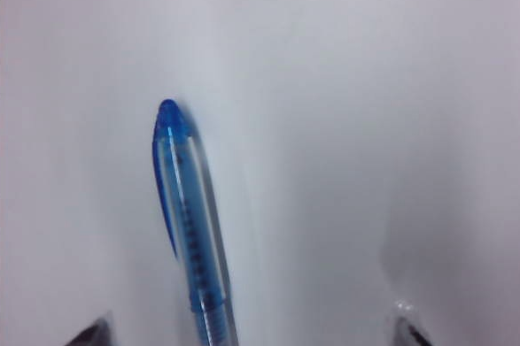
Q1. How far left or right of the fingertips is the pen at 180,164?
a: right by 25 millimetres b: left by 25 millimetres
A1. b

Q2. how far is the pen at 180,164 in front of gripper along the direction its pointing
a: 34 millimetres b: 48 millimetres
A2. b

